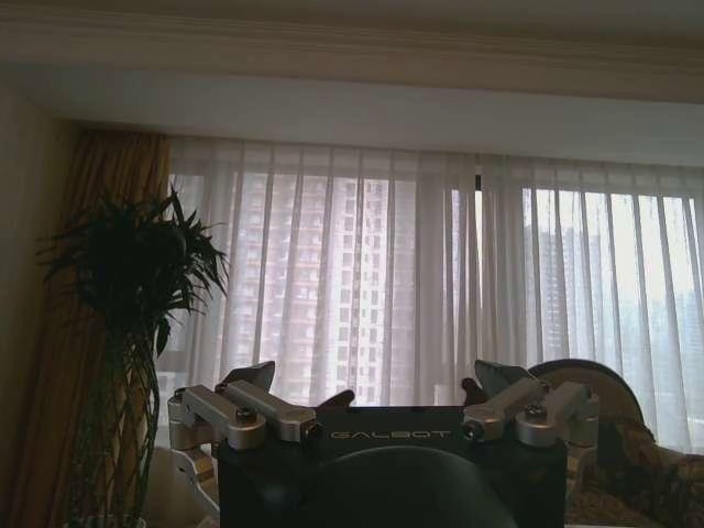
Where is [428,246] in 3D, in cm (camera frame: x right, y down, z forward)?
(45.8, -14.2, 272.8)

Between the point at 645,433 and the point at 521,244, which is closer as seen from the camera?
the point at 645,433

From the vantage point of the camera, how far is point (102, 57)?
6.153ft

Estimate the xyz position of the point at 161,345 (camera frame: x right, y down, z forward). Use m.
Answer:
(-0.911, 0.359, 2.026)

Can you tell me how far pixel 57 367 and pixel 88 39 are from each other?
1.668 meters

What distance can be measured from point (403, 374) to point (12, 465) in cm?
213.1

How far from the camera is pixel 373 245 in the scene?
2.704 m

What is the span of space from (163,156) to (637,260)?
306.3cm

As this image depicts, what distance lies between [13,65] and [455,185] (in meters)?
2.380

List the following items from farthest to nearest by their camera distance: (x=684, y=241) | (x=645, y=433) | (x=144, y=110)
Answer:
1. (x=684, y=241)
2. (x=144, y=110)
3. (x=645, y=433)

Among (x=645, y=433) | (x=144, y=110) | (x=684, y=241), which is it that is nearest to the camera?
(x=645, y=433)

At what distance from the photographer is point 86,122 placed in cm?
249.1

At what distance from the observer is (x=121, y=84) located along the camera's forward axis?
2.027 metres

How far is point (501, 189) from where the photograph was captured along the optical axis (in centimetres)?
285.4

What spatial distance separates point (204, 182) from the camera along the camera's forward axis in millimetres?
2754

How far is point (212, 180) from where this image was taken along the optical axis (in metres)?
2.756

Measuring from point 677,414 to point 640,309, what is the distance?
2.118 ft

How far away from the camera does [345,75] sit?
191.1 cm

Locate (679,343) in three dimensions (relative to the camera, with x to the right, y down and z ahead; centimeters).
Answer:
(202.3, 46.4, 269.5)

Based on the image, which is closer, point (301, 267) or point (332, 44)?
point (332, 44)

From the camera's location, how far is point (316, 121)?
7.688 feet

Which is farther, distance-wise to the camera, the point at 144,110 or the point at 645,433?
the point at 144,110

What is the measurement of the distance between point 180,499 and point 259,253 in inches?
57.42
